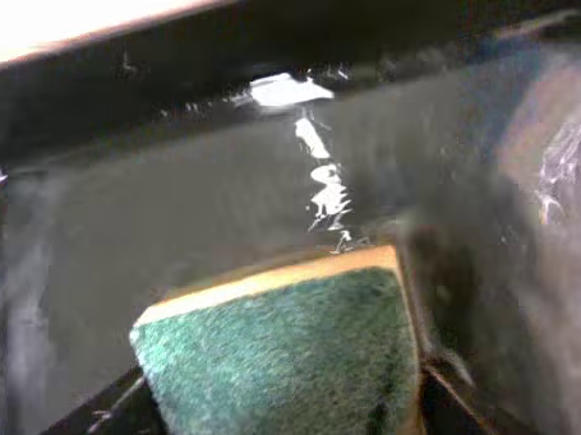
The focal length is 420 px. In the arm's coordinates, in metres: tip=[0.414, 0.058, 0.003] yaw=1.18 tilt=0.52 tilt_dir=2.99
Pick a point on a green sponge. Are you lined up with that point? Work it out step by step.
Green sponge: pixel (282, 345)
Where the gripper would land: (289, 379)
Gap right in the image ≈ 0.002 m
Gap up in the image ≈ 0.012 m
Image right, in the arm's axes = (cos(yaw), sin(yaw)) = (cos(1.18), sin(1.18)) = (0.381, 0.925)
Image up, in the arm's axes = (-sin(yaw), cos(yaw)) = (-0.925, 0.381)
Move = gap right * image right + gap up * image up = 0.002 * (0.381, 0.925) + 0.012 * (-0.925, 0.381) = (-0.010, 0.006) m
Goal = tip + move = (0.414, 0.058) + (-0.010, 0.006) = (0.404, 0.064) m
Length of the move = sqrt((-0.010)^2 + 0.006^2) = 0.012 m
Lined up (within 0.02 m)? 0.012 < 0.02, so yes
